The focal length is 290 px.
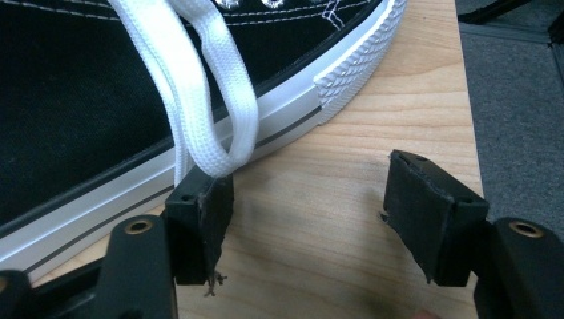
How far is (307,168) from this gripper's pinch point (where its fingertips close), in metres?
0.036

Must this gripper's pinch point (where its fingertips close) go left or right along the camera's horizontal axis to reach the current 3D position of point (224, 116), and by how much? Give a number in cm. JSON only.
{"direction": "left", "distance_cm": 3.3}

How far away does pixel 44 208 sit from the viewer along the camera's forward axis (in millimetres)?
117

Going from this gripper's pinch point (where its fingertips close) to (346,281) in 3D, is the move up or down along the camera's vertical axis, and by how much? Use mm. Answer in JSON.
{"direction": "down", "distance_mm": 47}

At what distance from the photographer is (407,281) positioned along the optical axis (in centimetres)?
12.4

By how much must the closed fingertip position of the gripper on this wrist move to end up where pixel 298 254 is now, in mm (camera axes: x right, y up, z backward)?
(-1, -37, -19)

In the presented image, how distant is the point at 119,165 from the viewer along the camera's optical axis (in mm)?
124

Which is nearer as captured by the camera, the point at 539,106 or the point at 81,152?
the point at 81,152

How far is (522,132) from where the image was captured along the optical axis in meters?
0.835

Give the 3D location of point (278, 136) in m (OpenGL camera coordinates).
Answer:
(-0.001, 0.011, -0.141)

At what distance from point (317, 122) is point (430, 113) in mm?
63

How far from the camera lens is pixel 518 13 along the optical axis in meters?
1.070

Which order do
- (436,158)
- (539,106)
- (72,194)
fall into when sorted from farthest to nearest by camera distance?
(539,106) → (436,158) → (72,194)

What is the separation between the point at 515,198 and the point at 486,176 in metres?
0.085

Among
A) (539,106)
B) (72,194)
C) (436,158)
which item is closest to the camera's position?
(72,194)

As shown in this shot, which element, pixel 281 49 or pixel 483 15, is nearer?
pixel 281 49

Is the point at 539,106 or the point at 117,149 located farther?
the point at 539,106

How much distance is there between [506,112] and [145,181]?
1.060m

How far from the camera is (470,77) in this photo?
3.087 feet

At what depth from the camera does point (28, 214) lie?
0.117m

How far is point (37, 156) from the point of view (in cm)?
12.6

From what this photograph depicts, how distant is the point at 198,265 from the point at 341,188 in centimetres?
8.6

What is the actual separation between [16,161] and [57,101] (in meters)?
0.031

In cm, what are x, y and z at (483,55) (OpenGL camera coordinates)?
(69.4, 35.7, -98.5)

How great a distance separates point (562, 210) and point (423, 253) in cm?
93.5

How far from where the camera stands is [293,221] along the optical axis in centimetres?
13.7

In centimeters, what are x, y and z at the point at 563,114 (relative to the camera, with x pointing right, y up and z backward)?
(83.8, 13.1, -85.6)
